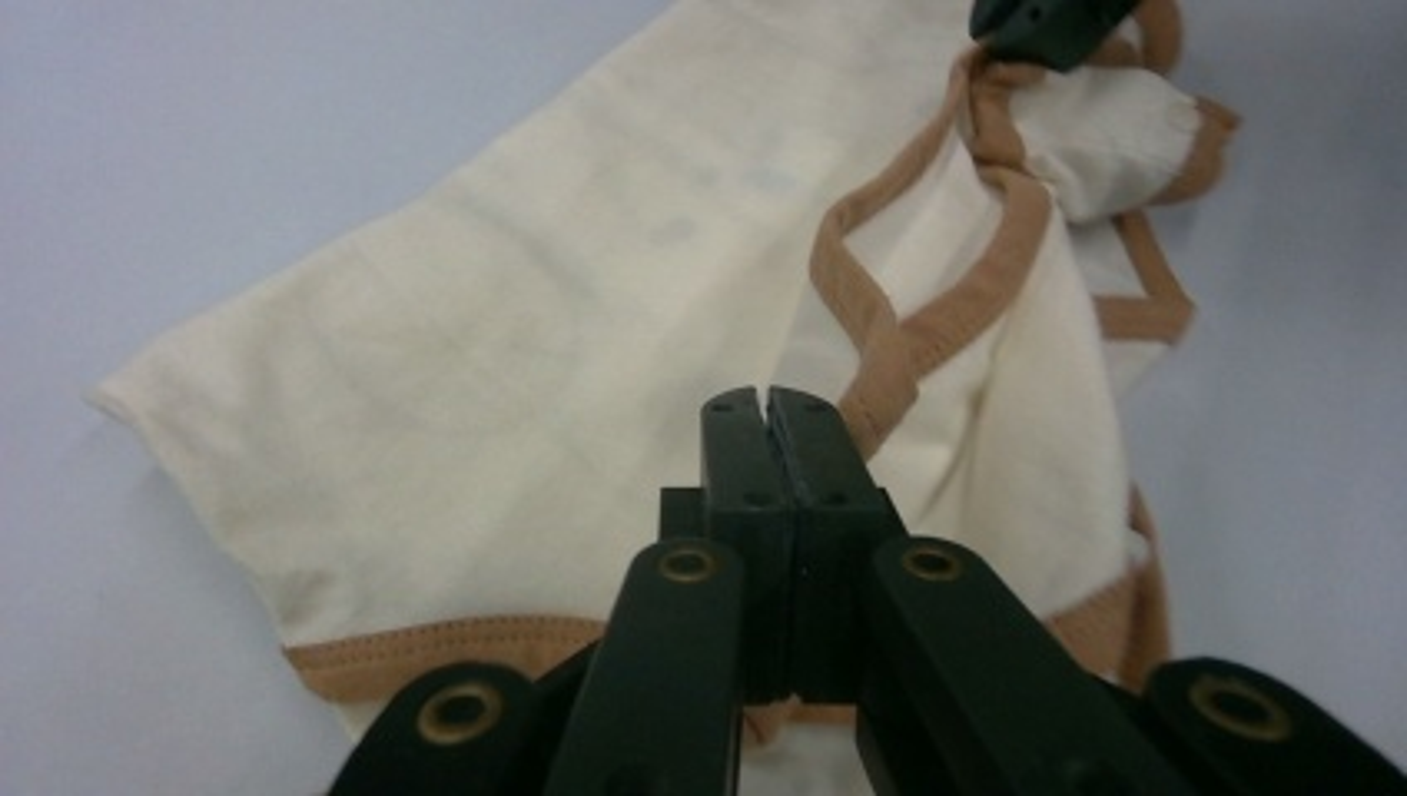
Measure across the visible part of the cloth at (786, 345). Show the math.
True size ≈ 24.9 cm
Edge pixels: (94, 399), (1189, 314)
Size in pixels = √((1189 - 94)² + (399 - 314)²) = 1098 px
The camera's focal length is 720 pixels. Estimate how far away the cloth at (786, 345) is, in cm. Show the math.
Depth = focal length · true size / size in pixels = 720 · 24.9 / 1098 = 16.3 cm
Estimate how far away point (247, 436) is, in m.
0.137
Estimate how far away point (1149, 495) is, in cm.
16.3
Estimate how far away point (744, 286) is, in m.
0.180
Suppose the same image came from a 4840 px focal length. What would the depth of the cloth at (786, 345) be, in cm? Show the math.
Depth = focal length · true size / size in pixels = 4840 · 24.9 / 1098 = 109.8 cm
